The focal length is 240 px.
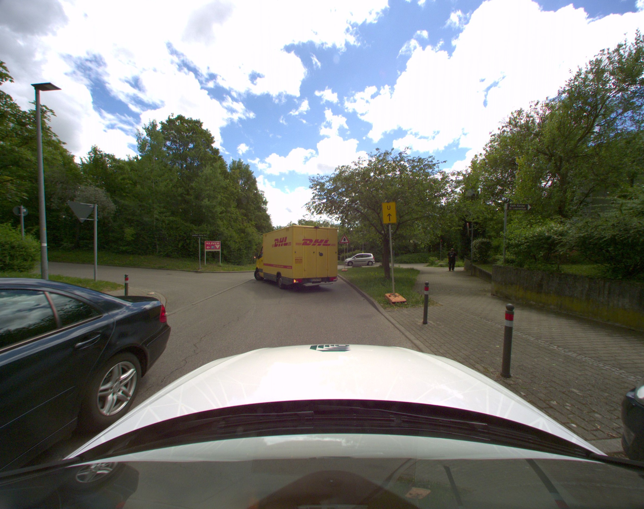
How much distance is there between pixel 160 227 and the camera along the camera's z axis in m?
19.2

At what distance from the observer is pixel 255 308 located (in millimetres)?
6960

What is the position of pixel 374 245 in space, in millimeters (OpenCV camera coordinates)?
(7263, -1046, 36248)

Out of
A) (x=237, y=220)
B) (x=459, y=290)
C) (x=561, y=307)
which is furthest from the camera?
(x=237, y=220)

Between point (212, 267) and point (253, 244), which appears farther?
point (253, 244)

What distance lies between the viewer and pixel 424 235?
723 inches

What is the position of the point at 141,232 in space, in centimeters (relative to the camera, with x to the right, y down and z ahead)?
(-1451, -159, 1894)

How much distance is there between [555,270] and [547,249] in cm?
58

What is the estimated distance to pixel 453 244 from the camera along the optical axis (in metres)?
36.3

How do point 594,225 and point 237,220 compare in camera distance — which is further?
point 237,220

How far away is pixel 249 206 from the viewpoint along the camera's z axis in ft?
98.5

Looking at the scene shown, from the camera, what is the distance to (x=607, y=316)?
4864 mm

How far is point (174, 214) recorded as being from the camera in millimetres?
21237

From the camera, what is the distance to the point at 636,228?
4.14 metres

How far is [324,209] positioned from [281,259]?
12.8 ft

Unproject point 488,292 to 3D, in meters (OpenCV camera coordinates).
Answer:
(5.63, 1.35, 8.39)

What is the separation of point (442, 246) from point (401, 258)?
7.44m

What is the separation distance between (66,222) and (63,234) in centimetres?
96

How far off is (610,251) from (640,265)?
67cm

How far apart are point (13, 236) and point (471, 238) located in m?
24.9

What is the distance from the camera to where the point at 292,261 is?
934 centimetres

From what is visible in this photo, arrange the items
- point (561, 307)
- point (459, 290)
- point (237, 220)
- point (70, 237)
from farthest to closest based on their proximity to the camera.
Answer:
point (237, 220)
point (70, 237)
point (459, 290)
point (561, 307)
